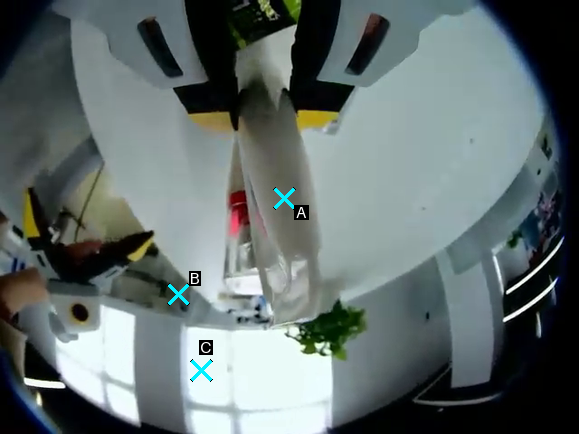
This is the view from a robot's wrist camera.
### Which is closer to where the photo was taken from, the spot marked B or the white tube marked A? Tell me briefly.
The white tube marked A.

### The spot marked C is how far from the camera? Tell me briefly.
Close to 4.9 ft.

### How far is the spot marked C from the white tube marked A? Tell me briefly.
That's roughly 7.8 ft.

